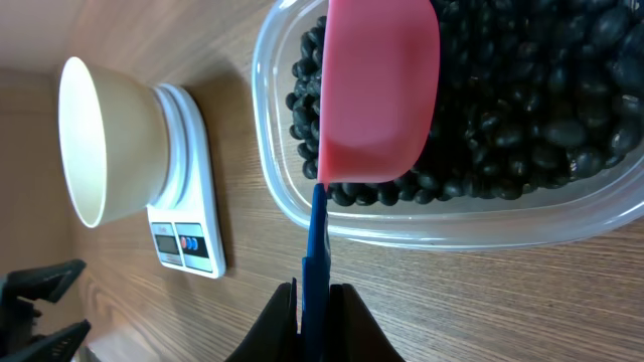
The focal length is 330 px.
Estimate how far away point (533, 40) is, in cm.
11.0
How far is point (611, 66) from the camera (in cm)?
9.6
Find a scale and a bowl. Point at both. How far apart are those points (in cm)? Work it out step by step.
Scale: at (182, 211), depth: about 36.0 cm
Bowl: at (569, 214), depth: about 9.3 cm
Gap across the image: about 22.4 cm
Depth gap = 36.0 - 9.3 = 26.7 cm
Total distance = sqrt(gap across the image^2 + depth gap^2) = sqrt(22.4^2 + 26.7^2) = 34.9 cm
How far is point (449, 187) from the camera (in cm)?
13.0
